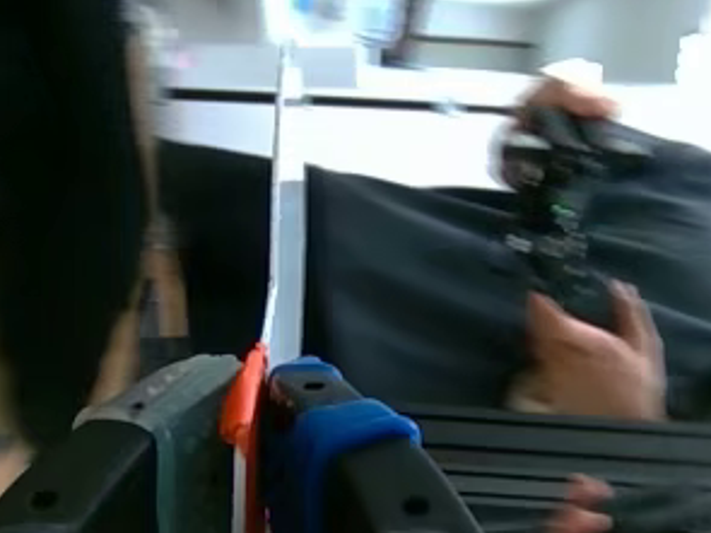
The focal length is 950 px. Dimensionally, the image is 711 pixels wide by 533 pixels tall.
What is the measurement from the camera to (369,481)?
8.9 centimetres

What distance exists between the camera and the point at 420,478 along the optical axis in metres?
0.089

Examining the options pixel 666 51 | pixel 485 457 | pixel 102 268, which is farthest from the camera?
pixel 666 51

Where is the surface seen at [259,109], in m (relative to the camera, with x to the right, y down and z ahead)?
(-0.198, -0.317, 1.985)

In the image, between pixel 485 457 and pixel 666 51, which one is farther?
pixel 666 51

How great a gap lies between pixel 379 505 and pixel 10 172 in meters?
0.070

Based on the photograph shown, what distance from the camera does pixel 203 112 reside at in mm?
2041

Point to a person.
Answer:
(623, 355)

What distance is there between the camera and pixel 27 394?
0.490 feet

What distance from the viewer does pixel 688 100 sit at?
103.44 inches

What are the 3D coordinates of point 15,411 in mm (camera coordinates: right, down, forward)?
(-56, 24, 152)

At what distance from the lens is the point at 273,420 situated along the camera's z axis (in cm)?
10.9

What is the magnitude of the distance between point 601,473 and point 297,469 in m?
0.756

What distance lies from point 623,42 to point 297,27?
1003 mm

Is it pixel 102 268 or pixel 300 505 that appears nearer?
pixel 300 505

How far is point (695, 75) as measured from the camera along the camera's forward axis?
8.579 feet

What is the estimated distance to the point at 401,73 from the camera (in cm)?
273.9

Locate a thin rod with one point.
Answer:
(275,232)

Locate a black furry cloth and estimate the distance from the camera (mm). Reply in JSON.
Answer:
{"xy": [44, 112], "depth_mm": 124}

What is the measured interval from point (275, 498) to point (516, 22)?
292.7cm
